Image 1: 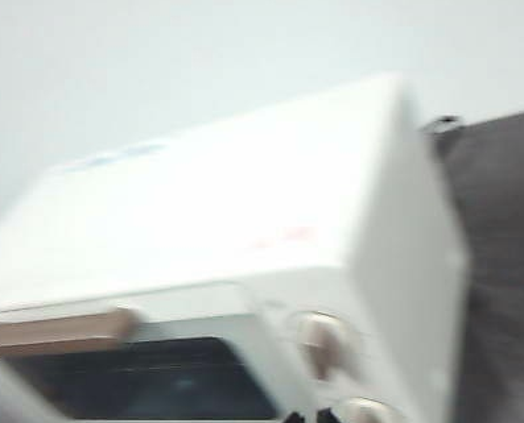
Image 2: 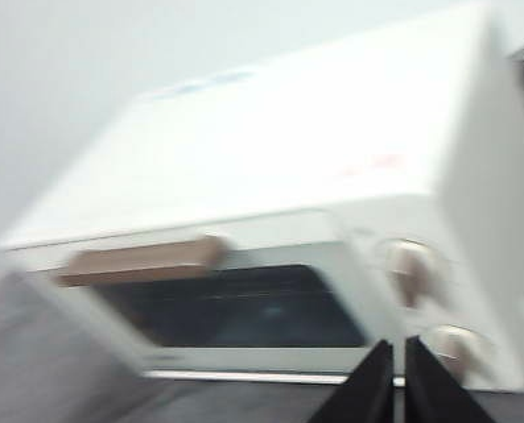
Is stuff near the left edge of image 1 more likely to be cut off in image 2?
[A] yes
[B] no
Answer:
B
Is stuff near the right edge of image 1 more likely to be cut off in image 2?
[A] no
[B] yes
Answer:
B
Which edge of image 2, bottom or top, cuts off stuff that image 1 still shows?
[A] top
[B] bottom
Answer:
A
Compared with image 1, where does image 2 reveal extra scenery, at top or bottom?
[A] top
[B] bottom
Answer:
B
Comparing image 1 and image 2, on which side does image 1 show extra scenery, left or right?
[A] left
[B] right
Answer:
B
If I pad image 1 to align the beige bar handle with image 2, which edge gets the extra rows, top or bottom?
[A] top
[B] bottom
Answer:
B
